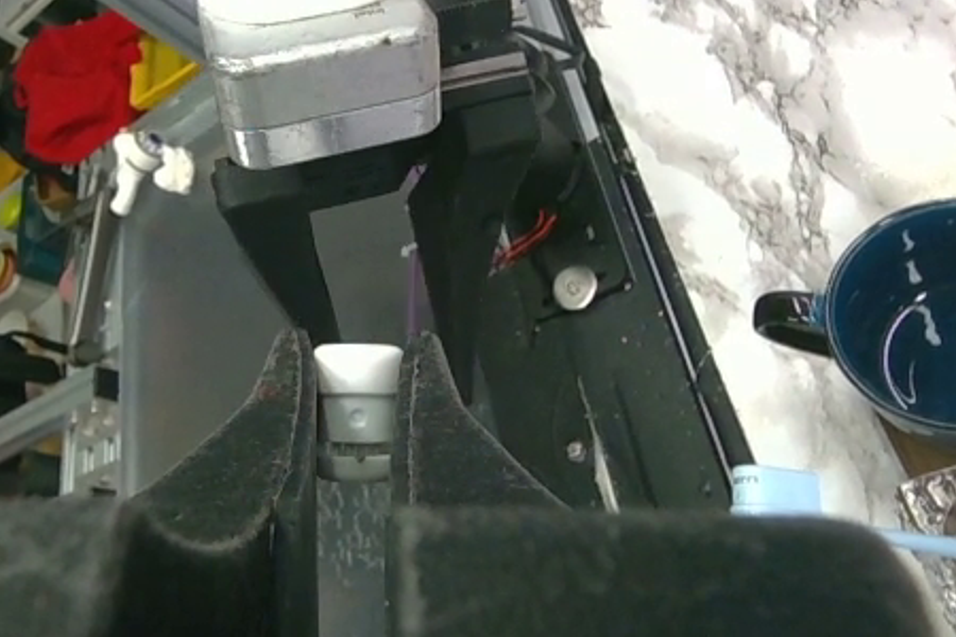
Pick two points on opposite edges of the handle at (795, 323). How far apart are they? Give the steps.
Real span ≈ 2.7 cm
Edge pixels: (753, 323), (821, 323)
Span in the image = 821 - 753 = 68 px
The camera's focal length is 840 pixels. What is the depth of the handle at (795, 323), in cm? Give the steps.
Depth = focal length × real span / span in the image = 840 × 2.7 / 68 = 33.4 cm
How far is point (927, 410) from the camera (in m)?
0.368
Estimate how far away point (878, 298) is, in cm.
35.9
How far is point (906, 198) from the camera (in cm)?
43.3
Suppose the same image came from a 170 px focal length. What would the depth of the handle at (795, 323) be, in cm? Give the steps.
Depth = focal length × real span / span in the image = 170 × 2.7 / 68 = 6.8 cm
